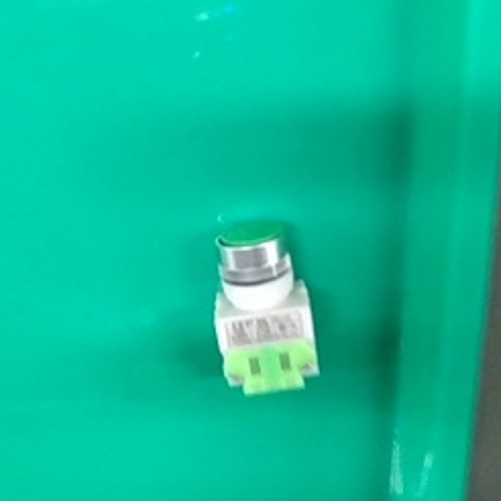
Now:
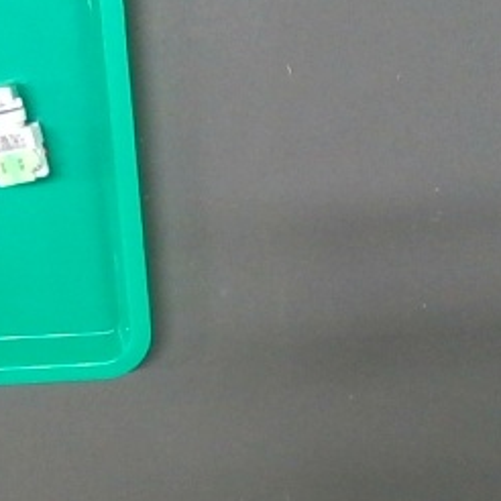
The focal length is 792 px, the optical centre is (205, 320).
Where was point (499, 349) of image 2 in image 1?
out of view
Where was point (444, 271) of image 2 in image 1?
out of view
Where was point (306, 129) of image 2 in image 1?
out of view
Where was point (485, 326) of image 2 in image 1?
out of view
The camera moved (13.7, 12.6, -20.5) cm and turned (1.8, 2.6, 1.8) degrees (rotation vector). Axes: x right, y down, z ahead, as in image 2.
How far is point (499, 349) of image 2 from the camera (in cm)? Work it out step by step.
In image 1: out of view, so can't triangulate
Depth ≈ 59.3 cm
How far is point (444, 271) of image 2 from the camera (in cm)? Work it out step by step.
In image 1: out of view, so can't triangulate
Depth ≈ 57.0 cm
